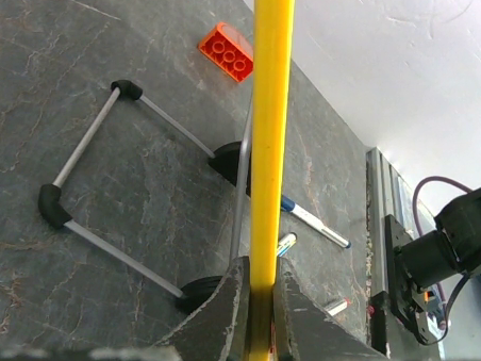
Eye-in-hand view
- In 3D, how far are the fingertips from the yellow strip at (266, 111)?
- Approx. 72 millimeters
